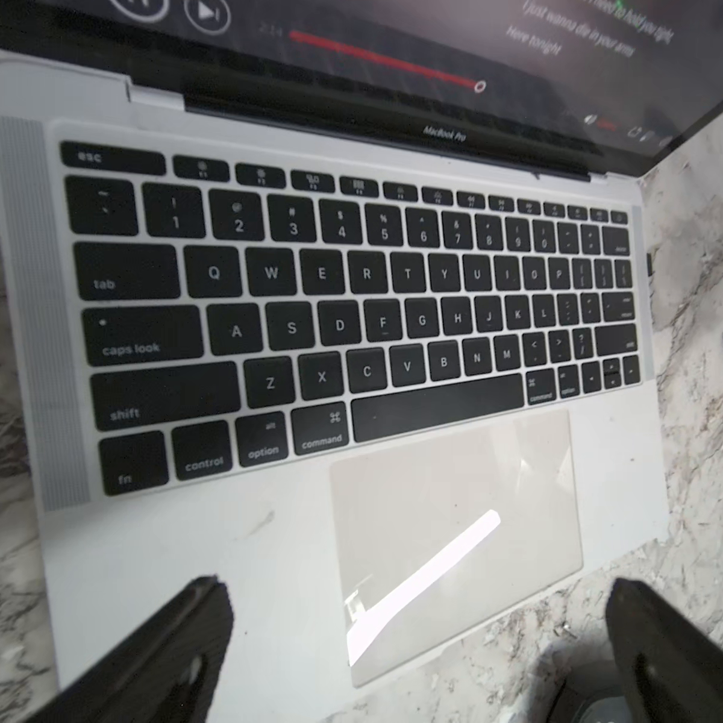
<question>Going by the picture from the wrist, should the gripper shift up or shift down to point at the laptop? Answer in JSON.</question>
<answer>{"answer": "up"}</answer>
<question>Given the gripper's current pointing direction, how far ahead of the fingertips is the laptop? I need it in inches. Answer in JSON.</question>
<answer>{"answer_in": 4.2}</answer>
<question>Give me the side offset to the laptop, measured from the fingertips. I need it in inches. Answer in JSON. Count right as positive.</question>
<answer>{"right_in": -1.5}</answer>
